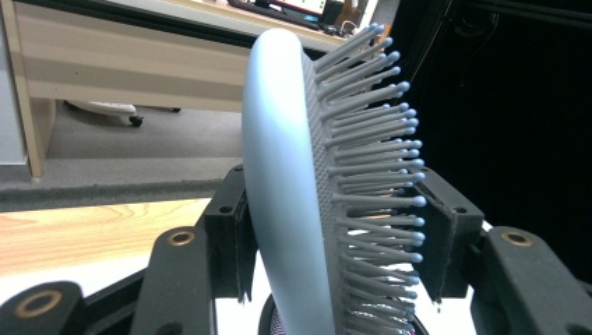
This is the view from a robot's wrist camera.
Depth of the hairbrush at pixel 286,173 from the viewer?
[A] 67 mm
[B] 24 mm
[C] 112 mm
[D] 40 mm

A

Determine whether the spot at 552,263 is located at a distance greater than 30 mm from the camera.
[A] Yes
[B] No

A

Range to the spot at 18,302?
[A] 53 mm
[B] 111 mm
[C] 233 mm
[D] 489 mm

A

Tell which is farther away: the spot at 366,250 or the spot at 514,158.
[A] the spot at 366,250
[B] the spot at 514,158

B

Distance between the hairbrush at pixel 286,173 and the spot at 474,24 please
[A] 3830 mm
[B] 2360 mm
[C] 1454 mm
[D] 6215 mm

C

